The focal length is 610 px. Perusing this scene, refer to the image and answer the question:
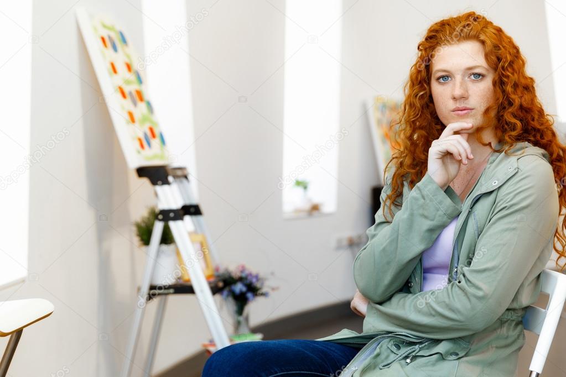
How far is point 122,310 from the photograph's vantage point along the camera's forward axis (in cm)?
288

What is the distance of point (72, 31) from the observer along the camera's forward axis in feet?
8.04

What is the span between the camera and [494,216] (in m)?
1.35

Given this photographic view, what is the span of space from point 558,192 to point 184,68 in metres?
2.43

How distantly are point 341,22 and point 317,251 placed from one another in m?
1.87

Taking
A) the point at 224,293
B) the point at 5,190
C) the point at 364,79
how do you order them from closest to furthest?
the point at 5,190 → the point at 224,293 → the point at 364,79

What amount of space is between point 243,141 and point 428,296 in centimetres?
279

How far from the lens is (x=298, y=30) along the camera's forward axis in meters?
4.80

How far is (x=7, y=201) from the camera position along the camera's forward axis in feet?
6.59

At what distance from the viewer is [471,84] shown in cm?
149

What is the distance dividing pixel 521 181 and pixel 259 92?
9.82ft

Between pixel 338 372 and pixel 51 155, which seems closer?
pixel 338 372

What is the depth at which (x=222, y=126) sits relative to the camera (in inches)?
151

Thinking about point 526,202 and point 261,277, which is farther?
point 261,277

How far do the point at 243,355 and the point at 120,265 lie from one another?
1622mm

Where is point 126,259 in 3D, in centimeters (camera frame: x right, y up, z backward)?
(-75, -34, -293)

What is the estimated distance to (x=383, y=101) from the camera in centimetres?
529

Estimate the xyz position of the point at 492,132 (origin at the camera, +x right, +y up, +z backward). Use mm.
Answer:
(519, 139, -1517)

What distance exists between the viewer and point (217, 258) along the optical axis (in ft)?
9.70

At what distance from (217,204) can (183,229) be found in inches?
50.9

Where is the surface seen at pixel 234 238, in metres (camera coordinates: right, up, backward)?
(-0.31, -0.32, -3.93)

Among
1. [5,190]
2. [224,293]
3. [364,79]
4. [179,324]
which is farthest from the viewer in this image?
[364,79]

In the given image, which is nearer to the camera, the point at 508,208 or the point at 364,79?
the point at 508,208
